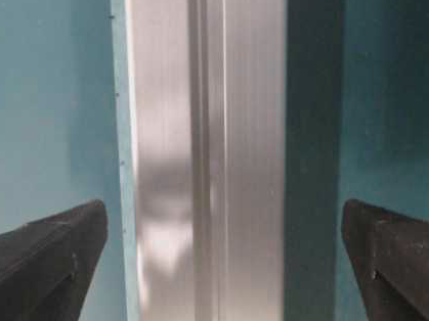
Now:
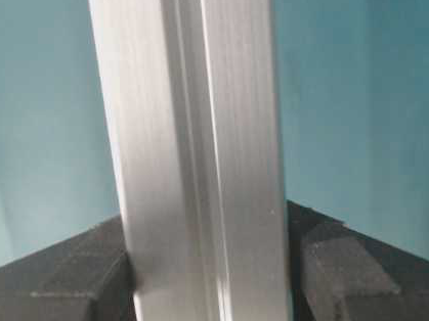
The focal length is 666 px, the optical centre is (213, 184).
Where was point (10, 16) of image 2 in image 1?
out of view
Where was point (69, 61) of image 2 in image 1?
out of view
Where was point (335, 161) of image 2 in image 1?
out of view
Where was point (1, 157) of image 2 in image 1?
out of view
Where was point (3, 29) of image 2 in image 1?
out of view
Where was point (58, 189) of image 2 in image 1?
out of view
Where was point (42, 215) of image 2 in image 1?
out of view
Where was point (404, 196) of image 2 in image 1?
out of view
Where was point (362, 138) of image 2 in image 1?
out of view
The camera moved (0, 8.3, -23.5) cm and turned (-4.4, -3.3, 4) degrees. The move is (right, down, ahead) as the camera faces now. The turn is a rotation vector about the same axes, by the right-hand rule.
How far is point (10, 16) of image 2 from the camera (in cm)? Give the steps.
Same point in image 1: out of view, so can't triangulate
Depth ≈ 41.3 cm
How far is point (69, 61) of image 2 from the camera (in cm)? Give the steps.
Same point in image 1: out of view, so can't triangulate
Depth ≈ 42.5 cm
